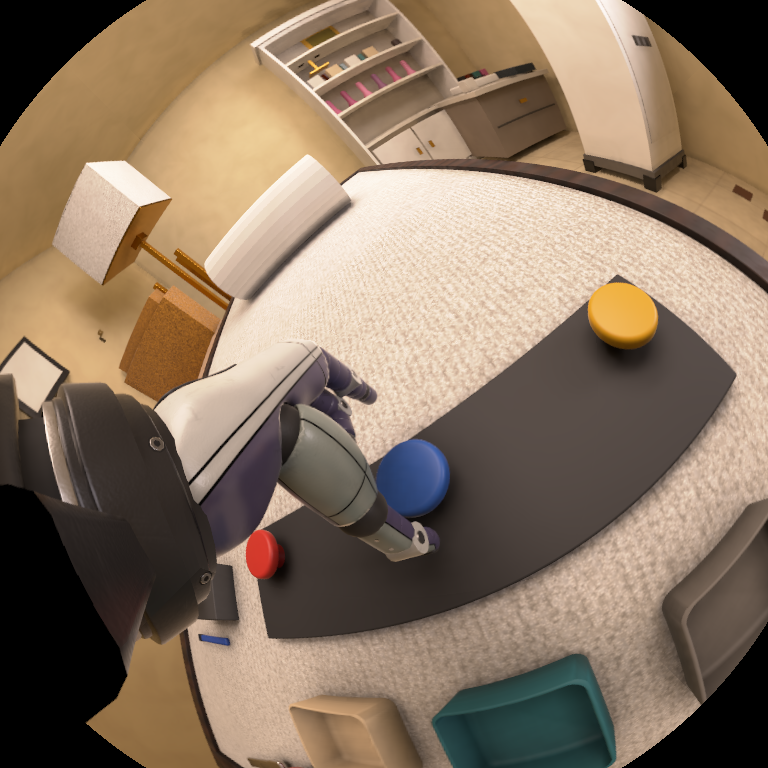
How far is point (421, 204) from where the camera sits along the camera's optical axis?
45.0 cm

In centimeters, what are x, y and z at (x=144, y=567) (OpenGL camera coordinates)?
(-3.2, -2.4, -2.0)

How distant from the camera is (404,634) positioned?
138 millimetres

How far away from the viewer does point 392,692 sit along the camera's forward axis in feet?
0.359

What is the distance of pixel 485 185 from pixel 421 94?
3.170m

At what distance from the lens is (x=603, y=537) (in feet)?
0.342

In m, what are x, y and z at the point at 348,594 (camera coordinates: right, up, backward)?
(-0.028, -0.164, -0.167)

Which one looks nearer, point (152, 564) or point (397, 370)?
point (152, 564)

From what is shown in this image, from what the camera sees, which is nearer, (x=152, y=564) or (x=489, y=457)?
(x=152, y=564)

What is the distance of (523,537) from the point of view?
126 mm

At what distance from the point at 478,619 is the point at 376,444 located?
0.169 m

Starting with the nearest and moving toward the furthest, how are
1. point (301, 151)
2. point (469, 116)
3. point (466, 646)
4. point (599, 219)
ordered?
point (466, 646) → point (599, 219) → point (469, 116) → point (301, 151)

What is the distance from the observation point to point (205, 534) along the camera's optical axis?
43 millimetres

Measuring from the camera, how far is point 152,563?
2.6 cm

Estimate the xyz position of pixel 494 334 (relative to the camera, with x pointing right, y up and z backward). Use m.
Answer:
(0.096, 0.043, -0.222)

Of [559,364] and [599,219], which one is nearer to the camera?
[559,364]

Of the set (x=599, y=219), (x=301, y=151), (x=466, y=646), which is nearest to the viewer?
(x=466, y=646)

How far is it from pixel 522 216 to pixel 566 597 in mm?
386

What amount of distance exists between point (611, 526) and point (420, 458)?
0.132m

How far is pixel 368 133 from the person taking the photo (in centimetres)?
201.4

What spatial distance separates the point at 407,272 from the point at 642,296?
0.289m

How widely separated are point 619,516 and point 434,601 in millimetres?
126

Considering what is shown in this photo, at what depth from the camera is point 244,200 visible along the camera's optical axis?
2243 millimetres
